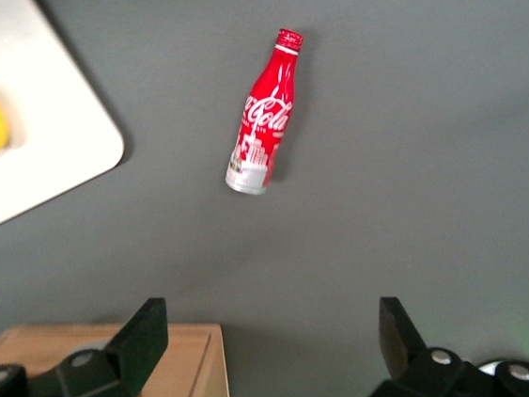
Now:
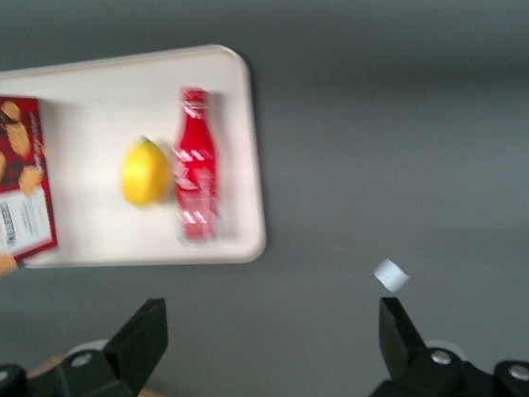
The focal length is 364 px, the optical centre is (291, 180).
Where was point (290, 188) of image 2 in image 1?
[125, 79]
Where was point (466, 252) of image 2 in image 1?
[329, 75]
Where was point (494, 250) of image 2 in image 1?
[356, 62]
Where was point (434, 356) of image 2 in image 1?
on the gripper
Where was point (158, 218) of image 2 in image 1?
[14, 165]
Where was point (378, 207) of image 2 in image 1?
[220, 63]
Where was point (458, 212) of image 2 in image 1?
[303, 34]
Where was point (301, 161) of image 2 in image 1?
[120, 44]
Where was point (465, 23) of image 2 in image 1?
out of view
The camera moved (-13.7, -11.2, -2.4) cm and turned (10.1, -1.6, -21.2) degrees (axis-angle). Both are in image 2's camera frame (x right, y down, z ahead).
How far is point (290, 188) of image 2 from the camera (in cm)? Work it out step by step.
In image 1: (125, 79)
Lens distortion: small
With the camera's turn undone = (125, 79) rotated by (-10.1, 1.6, 21.2) degrees = (178, 97)
Shift in x = 178 - 290 = -112 px
Pixels from centre = 178 - 291 = -113 px
Depth = (focal length · move right - pixels from centre · move ahead) / shift = (364 · (-13.7) - (-113) · (-2.4)) / (-112) = (-4986.8 - 271.2) / (-112) = -5258 / (-112) = 46.9 cm
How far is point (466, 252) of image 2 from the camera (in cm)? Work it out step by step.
In image 1: (329, 75)
Lens distortion: small
With the camera's turn undone = (329, 75) rotated by (-10.1, 1.6, 21.2) degrees = (361, 162)
Shift in x = 361 - 466 = -105 px
Pixels from centre = 361 - 291 = 70 px
Depth = (focal length · move right - pixels from centre · move ahead) / shift = (364 · (-13.7) - 70 · (-2.4)) / (-105) = (-4986.8 - (-168)) / (-105) = -4818.8 / (-105) = 45.9 cm
